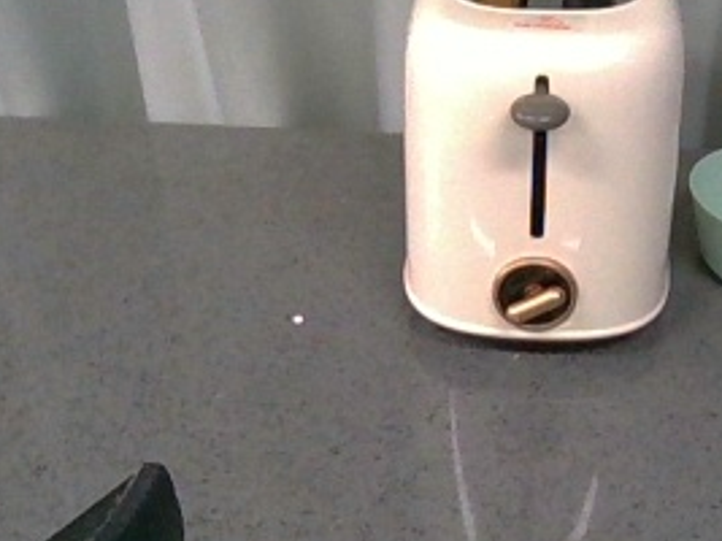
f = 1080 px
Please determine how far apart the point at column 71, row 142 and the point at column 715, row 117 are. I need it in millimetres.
About 458 mm
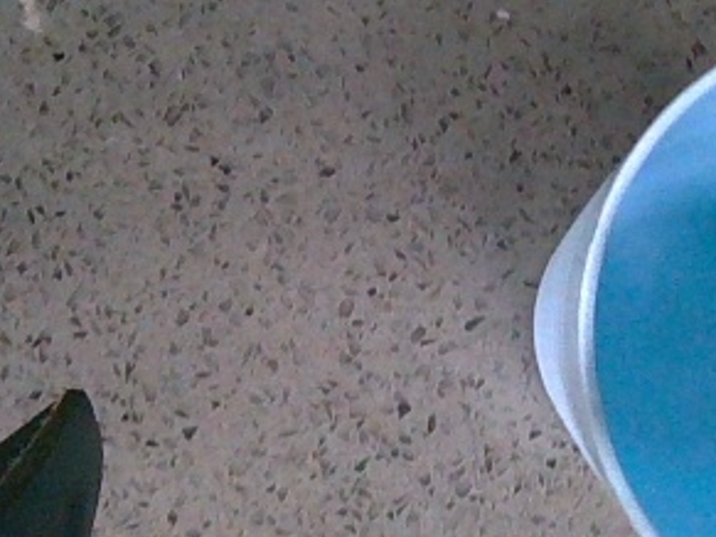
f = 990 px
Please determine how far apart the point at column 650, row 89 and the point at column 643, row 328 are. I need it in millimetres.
About 49 mm
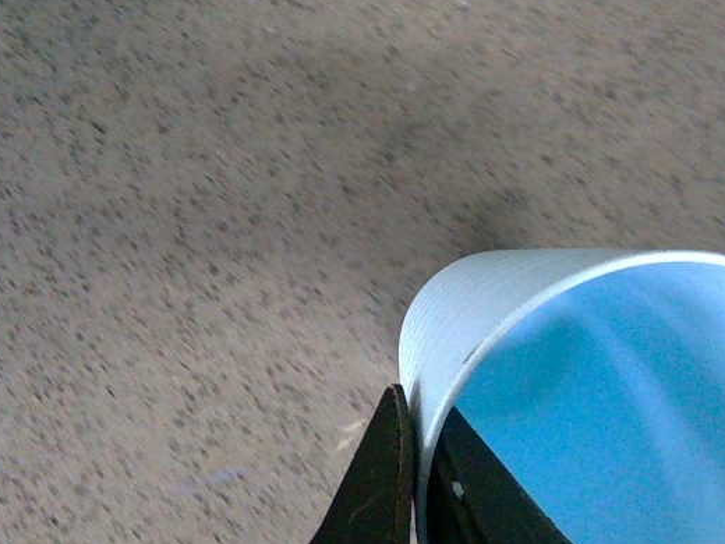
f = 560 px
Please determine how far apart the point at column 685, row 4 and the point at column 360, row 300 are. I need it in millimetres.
About 158 mm
